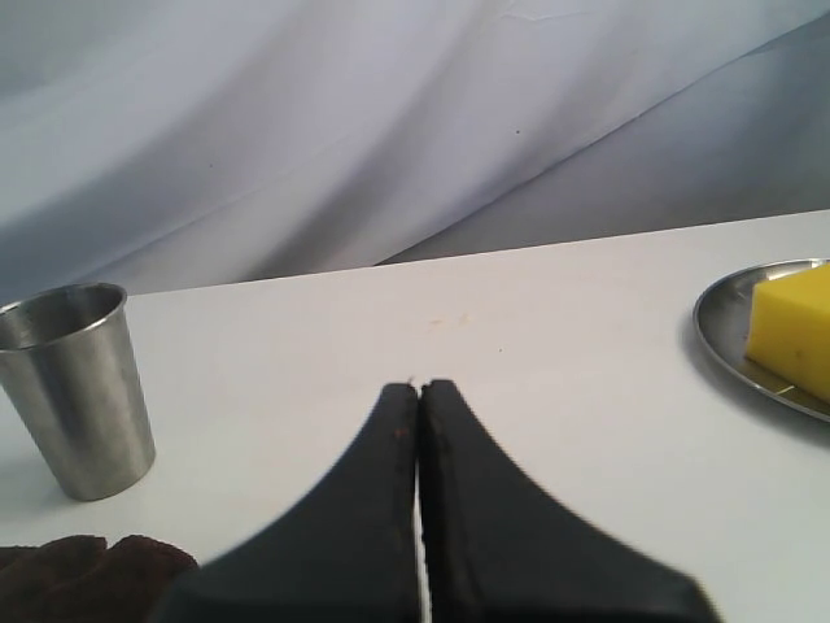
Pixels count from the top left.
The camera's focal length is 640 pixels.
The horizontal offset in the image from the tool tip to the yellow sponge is 24.7 cm to the right.
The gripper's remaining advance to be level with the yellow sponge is 28.6 cm.
